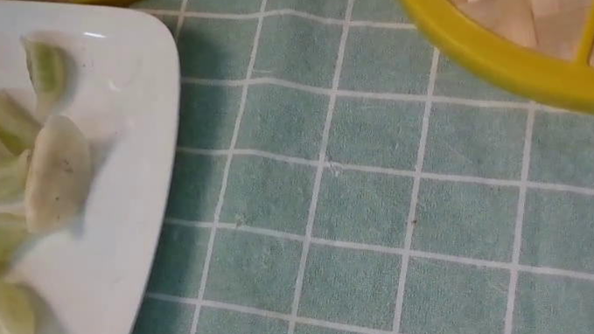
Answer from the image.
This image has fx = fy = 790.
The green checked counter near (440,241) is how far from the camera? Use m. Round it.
~0.38 meters
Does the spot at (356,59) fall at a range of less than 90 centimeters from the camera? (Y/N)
Y
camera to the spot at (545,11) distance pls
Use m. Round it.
~0.39 meters
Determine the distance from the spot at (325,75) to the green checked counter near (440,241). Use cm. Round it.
~11 centimeters
